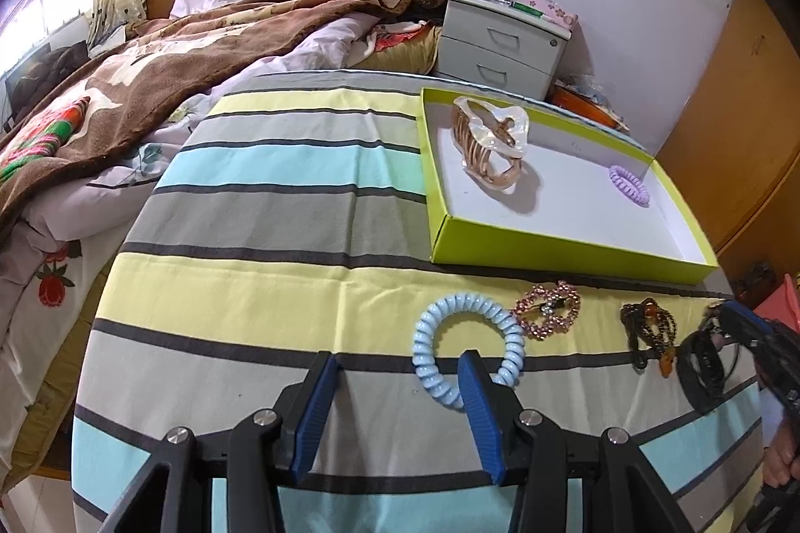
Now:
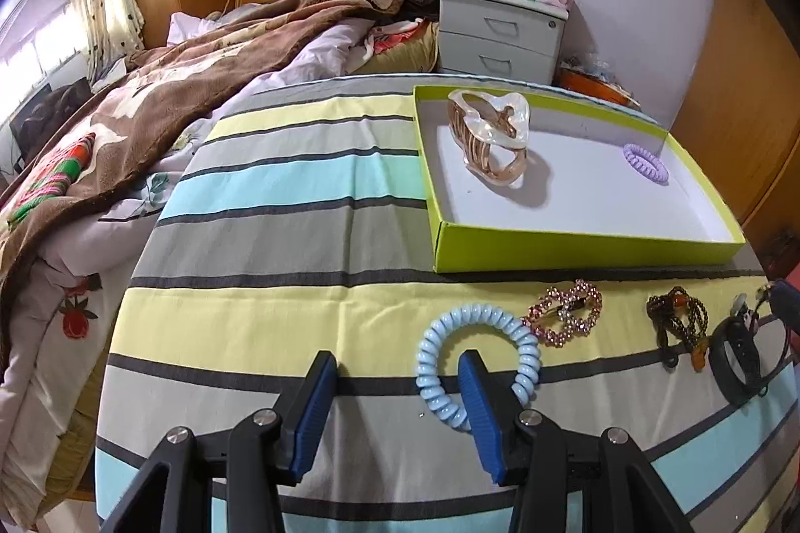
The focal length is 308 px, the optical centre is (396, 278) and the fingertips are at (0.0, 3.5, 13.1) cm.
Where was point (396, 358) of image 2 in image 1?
[393, 337]
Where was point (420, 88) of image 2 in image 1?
[427, 90]
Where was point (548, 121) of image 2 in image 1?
[541, 136]
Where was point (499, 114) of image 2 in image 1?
[499, 124]
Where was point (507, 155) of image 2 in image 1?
[503, 163]
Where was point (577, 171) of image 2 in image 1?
[565, 184]
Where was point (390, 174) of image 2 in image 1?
[392, 168]
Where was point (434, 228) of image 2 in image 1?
[435, 221]
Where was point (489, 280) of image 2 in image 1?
[481, 274]
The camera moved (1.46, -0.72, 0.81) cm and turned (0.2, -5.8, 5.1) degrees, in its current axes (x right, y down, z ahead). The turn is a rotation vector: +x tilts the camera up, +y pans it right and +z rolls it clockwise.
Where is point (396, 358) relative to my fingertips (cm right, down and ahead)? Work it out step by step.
Same point in image 1: (393, 337)
Lens distortion: small
With the camera's turn undone = (393, 337) rotated by (-0.2, 5.8, -5.1) degrees = (430, 337)
Parallax in x = 430 − 396 = 34 px
Pixels from centre = 430 − 396 = 34 px
Depth = (focal length × move right − pixels from centre × move ahead) / parallax = (308 × 1.46 − 34 × 0.81) / 34 = (449.68 − 27.54) / 34 = 422.14 / 34 = 12.4 cm
Right of the camera = (x − centre x) × depth / focal length = (396 − 396) × 12.4 / 308 = 0.0 cm
Down from the camera = (y − centre y) × depth / focal length = (358 − 278) × 12.4 / 308 = 3.2 cm
Offset = (right, down, depth) − fingertips = (0.0, 3.2, 12.4) − (0.0, 3.5, 13.1) = (0.0, -0.3, -0.7) cm
Would closing now pinch that exact spot? yes
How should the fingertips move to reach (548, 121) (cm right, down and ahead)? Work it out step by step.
Same point in image 1: (541, 136)
Lens distortion: too large to triangulate
Depth ≈ 21.6 cm
Right of the camera ≈ 13.1 cm
Down from the camera ≈ -13.5 cm
Offset = (right, down, depth) − fingertips = (13.1, -13.5, 21.6) − (0.0, 3.5, 13.1) = (13.1, -17.0, 8.5) cm
Would closing now pinch that exact spot? no
